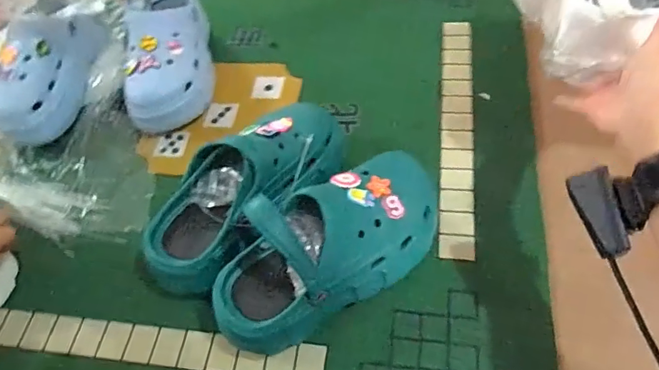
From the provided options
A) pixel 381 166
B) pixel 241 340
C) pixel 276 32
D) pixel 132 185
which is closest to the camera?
pixel 241 340

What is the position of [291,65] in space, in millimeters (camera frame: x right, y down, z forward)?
(-58, -180, 738)

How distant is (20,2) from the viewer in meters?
0.724

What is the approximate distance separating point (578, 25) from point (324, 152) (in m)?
0.284

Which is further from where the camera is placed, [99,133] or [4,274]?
[99,133]

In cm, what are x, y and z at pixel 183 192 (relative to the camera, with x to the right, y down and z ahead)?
(-15.7, 0.8, 52.4)

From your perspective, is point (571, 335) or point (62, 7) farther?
point (62, 7)

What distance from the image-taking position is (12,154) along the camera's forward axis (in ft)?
2.249

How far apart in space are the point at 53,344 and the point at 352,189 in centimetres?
36.4

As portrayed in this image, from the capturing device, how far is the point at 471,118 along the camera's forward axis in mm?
630

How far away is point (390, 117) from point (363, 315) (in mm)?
282

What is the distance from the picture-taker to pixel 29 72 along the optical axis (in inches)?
25.09

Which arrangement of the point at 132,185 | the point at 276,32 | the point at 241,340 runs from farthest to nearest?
the point at 276,32 > the point at 132,185 > the point at 241,340

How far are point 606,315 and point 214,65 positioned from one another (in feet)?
1.929

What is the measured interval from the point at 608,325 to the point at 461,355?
0.146m

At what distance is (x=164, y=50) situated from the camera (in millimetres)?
646

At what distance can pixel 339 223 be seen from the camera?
45.5 centimetres

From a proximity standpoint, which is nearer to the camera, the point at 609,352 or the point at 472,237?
the point at 609,352

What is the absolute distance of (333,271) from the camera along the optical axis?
0.455 metres

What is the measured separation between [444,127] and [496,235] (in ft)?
0.529

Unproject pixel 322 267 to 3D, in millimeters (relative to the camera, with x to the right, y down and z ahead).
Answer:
(-6, 77, 450)

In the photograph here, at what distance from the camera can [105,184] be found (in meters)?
0.639

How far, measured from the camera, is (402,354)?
19.12 inches
